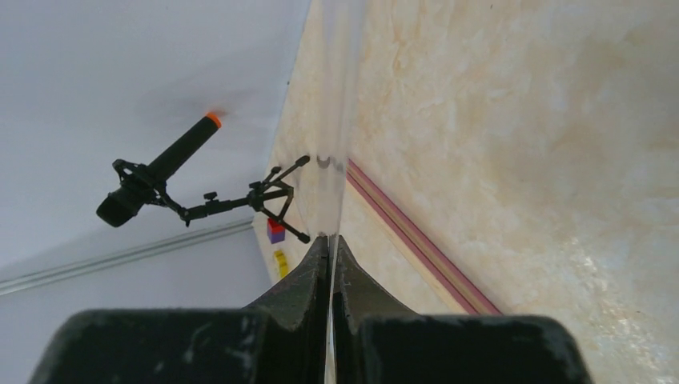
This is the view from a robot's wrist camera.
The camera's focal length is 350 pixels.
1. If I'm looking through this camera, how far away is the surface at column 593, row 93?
The depth is 0.182 metres.
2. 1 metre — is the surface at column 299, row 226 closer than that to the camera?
Yes.
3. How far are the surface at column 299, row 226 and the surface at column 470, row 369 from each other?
Just about 0.663 metres.
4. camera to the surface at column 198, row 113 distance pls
0.600 metres, roughly.
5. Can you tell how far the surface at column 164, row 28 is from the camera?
0.435 metres, roughly.
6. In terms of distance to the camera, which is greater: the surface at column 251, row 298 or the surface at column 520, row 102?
I think the surface at column 251, row 298.
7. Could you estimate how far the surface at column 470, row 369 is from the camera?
Around 0.030 metres.
